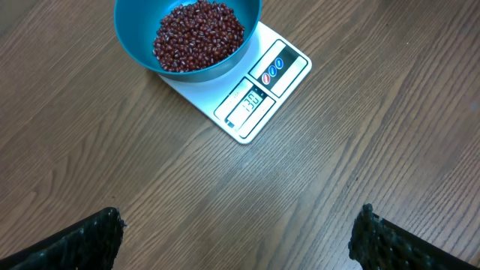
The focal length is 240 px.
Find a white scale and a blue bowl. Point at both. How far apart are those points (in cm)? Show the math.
White scale: at (238, 98), depth ≈ 32.7 cm
Blue bowl: at (139, 14), depth ≈ 30.2 cm
Offset across the image ≈ 16.0 cm
Depth offset = 32.7 - 30.2 = 2.5 cm
Straight-line distance = √(offset across the image² + depth offset²) = √(16.0² + 2.5²) = 16.2 cm
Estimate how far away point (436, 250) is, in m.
0.063
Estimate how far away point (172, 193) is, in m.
0.329
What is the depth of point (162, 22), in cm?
32.8
